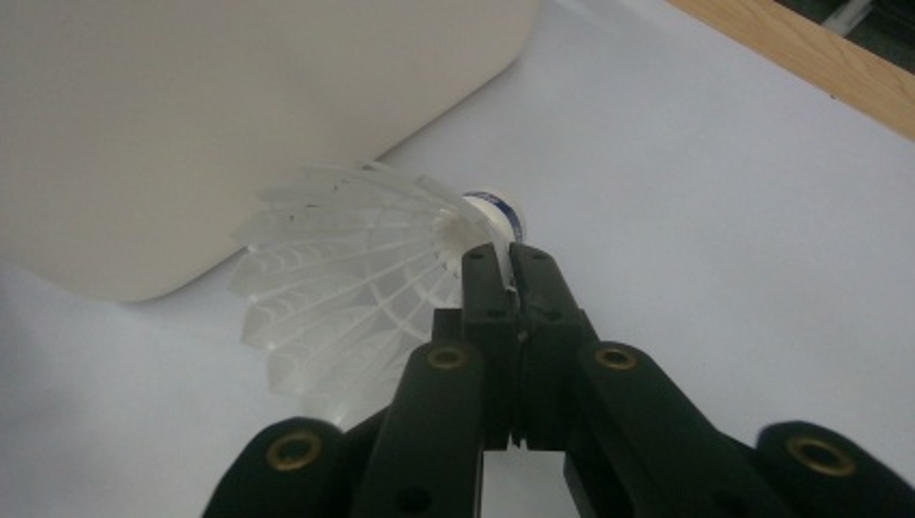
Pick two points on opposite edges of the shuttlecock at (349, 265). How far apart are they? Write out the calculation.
Physical size ≈ 8.0 cm
Edge pixels: (268, 367), (421, 177)
Size in pixels = √((421 - 268)² + (367 - 177)²) = 244 px
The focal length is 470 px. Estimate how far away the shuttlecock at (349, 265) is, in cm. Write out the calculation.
Distance = focal length × physical size / size in pixels = 470 × 8.0 / 244 = 15.4 cm
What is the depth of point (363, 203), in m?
0.158
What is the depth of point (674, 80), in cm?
26.5
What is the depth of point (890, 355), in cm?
20.1
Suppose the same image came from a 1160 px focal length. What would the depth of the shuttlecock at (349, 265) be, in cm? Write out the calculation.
Distance = focal length × physical size / size in pixels = 1160 × 8.0 / 244 = 38.0 cm
